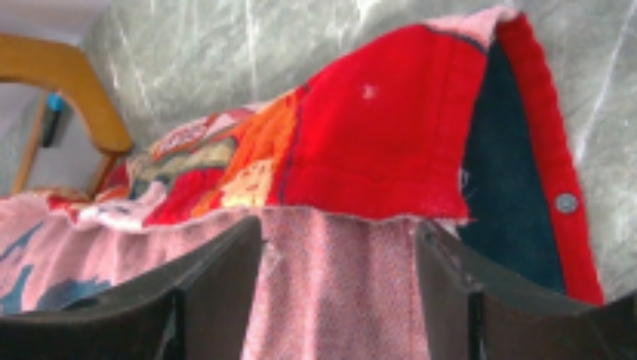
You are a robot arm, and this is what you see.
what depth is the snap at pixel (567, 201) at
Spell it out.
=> Twenty-three centimetres.
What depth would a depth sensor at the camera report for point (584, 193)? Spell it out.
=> Twenty-two centimetres.
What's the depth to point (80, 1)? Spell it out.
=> Fifty-two centimetres.
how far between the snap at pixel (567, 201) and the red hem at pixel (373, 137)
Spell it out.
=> Thirteen centimetres.
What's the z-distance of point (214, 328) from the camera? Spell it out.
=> Ten centimetres.
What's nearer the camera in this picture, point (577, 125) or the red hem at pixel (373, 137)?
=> The red hem at pixel (373, 137).
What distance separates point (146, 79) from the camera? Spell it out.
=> Forty-nine centimetres.
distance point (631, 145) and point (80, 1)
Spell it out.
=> Fifty-eight centimetres.
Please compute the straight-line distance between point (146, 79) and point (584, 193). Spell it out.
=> Forty-five centimetres.
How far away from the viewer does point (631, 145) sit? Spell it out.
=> Twenty-one centimetres.
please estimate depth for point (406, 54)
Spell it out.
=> Nineteen centimetres.
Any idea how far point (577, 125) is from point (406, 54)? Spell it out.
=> Eleven centimetres.
